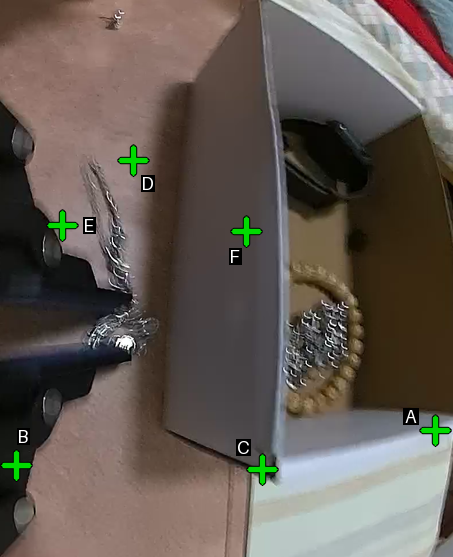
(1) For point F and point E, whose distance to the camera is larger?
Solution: Point E
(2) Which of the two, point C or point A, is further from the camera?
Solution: Point A
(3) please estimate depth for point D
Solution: 14.6cm
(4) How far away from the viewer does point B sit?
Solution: 5.9cm
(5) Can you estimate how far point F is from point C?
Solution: 6.1cm
